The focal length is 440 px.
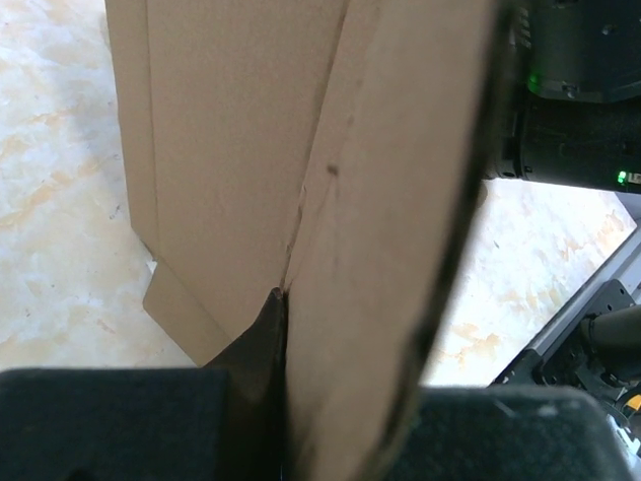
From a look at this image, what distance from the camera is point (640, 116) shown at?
0.17 m

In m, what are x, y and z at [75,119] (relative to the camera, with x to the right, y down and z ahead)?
(-0.153, -0.076, 0.262)

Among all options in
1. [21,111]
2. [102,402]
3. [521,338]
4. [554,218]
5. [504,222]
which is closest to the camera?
[102,402]

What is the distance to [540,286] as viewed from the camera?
0.43 metres

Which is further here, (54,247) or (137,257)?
(137,257)

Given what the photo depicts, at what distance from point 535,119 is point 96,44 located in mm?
277

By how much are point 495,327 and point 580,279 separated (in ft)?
0.52

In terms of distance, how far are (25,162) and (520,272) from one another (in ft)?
1.35

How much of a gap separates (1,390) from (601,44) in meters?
0.17

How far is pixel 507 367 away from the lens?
14.62 inches

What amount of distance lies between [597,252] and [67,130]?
1.771 feet

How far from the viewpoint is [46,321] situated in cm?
21.5

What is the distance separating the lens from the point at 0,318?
20.5cm

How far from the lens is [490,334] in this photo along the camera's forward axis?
37.4 centimetres

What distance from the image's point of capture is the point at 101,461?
29 mm

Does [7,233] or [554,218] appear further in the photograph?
[554,218]

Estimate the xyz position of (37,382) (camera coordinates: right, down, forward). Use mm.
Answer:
(-22, 11, 32)

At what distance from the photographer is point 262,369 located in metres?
0.08

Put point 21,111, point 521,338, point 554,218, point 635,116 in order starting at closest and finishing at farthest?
point 635,116
point 21,111
point 521,338
point 554,218

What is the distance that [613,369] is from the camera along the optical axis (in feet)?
1.31

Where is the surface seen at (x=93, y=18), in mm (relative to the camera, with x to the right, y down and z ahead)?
(-160, -156, 297)

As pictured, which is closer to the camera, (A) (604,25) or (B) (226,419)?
(B) (226,419)

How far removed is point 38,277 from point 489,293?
13.53 inches
